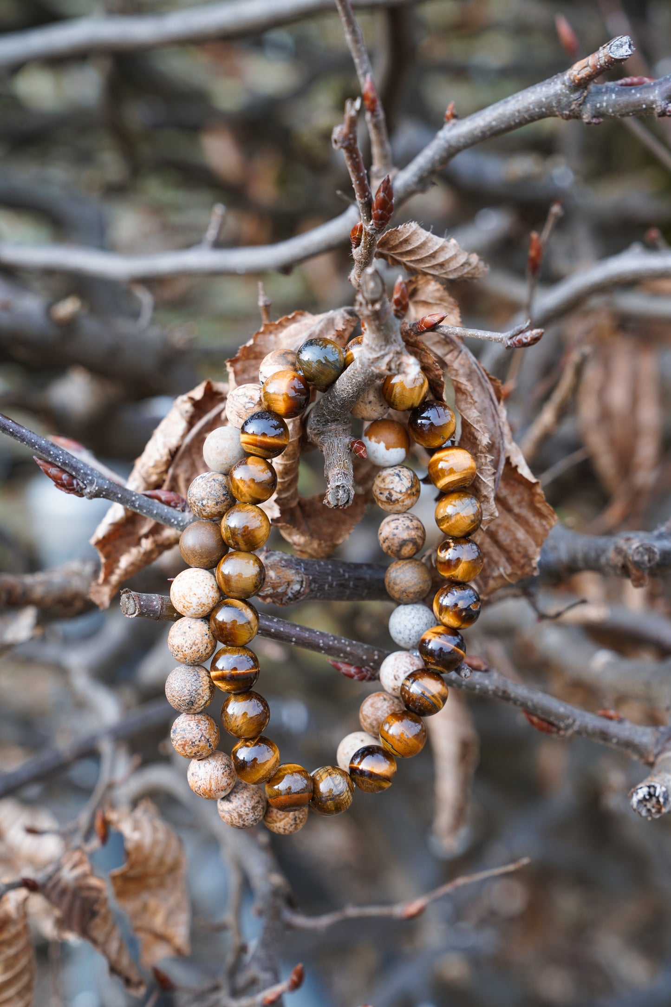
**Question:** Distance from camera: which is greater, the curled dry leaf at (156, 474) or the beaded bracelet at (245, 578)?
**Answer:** The curled dry leaf.

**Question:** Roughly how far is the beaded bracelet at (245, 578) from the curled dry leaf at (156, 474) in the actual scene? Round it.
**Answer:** Approx. 4 centimeters.

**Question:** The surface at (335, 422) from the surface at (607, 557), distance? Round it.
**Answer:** Approx. 8 centimeters.

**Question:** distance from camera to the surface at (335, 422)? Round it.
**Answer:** Approx. 15 centimeters.

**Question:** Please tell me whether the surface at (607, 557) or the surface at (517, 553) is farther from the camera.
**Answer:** The surface at (607, 557).

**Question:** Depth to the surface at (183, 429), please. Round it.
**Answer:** Approx. 17 centimeters.

